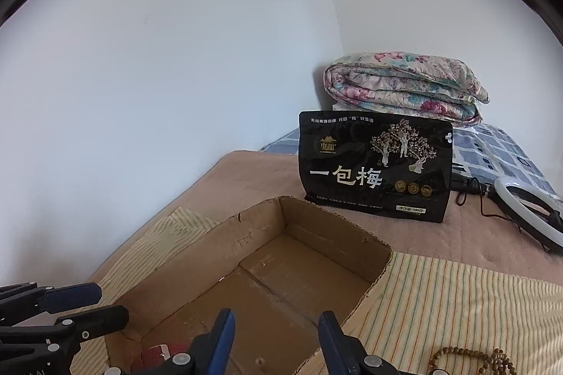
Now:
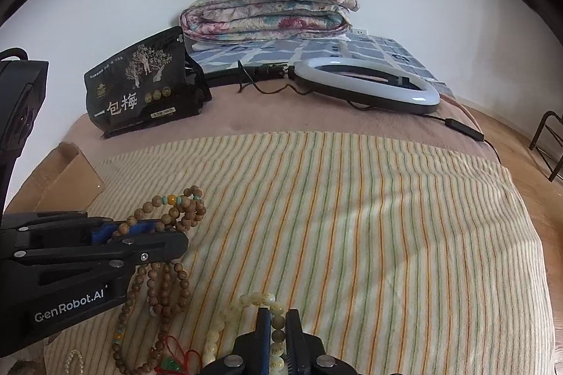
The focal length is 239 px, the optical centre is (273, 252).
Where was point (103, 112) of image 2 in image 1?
[326, 174]
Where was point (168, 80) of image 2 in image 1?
[429, 177]
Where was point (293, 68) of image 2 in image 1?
[494, 189]
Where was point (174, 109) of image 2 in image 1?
[424, 210]
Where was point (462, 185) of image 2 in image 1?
out of view
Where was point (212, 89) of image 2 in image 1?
hidden
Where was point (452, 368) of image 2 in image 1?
out of view
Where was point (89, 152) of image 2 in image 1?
hidden
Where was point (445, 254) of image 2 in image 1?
out of view
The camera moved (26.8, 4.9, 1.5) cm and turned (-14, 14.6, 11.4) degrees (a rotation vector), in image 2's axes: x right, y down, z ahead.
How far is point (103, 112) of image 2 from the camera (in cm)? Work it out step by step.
In image 1: (326, 174)
Lens distortion: too large to triangulate
Depth by eye ≈ 29.0 cm
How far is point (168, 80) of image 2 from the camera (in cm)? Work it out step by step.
In image 1: (429, 177)
Lens distortion: too large to triangulate
Depth by eye ≈ 25.3 cm
